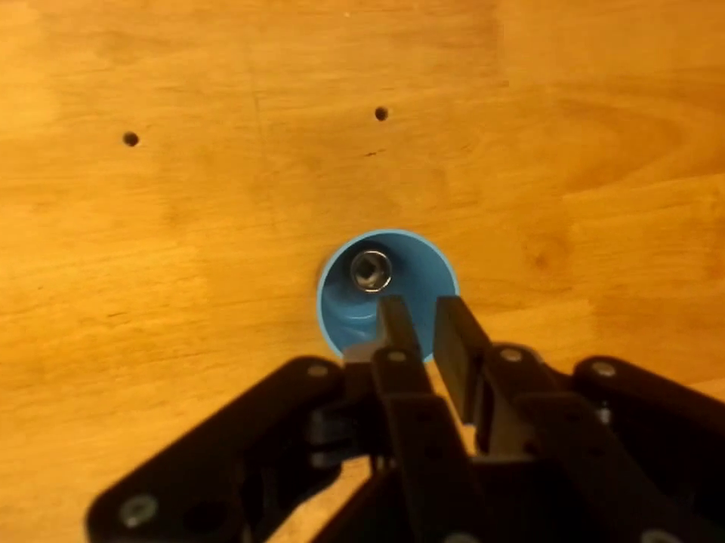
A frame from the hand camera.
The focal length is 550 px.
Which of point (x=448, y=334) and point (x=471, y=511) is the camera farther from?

Point (x=448, y=334).

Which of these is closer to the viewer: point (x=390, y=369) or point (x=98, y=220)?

Point (x=390, y=369).

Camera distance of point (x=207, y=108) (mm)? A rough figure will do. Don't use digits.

Three hundred forty-three millimetres.

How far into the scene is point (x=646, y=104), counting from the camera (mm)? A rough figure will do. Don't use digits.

Three hundred ninety-five millimetres.

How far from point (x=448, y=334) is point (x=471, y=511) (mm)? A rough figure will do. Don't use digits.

Ninety millimetres.

